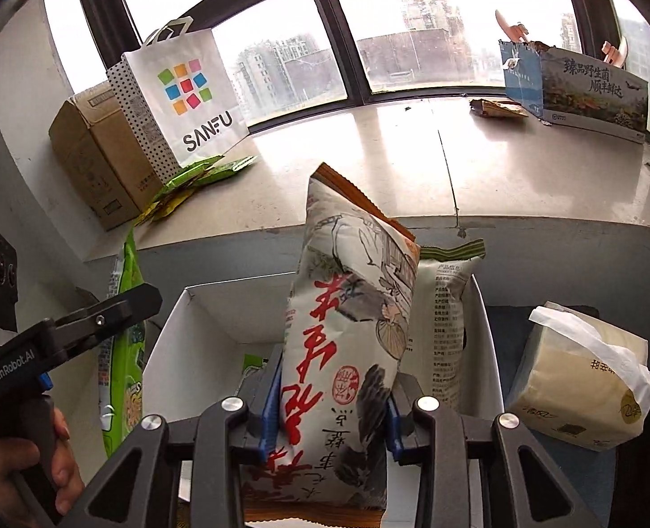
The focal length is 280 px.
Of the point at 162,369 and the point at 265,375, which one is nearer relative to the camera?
the point at 265,375

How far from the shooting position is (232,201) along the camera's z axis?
0.39m

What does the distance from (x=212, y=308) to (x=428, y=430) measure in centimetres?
28.4

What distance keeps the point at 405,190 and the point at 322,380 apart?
23.6 cm

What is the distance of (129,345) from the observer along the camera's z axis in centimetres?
13.5

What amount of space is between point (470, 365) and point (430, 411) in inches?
4.65

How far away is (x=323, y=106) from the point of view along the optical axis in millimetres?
694

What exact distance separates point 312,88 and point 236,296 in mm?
679

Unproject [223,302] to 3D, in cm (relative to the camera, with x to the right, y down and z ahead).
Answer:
(-11.2, 4.2, 28.9)

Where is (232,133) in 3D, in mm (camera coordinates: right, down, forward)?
(-273, -391, 722)

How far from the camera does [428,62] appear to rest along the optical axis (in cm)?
53.4

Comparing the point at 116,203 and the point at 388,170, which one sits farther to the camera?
the point at 116,203

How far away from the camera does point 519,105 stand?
40.8 centimetres

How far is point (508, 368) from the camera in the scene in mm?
224

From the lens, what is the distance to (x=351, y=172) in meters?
0.34

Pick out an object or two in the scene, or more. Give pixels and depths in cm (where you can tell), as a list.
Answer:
- cardboard box (94, 152)
- SANFU paper bag (188, 94): 55.7 cm
- printed carton (591, 90)
- tissue pack (586, 375)
- white packet (443, 322): 16.2 cm

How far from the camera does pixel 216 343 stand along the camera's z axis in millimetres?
315

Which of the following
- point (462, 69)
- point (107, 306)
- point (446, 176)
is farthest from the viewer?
point (462, 69)
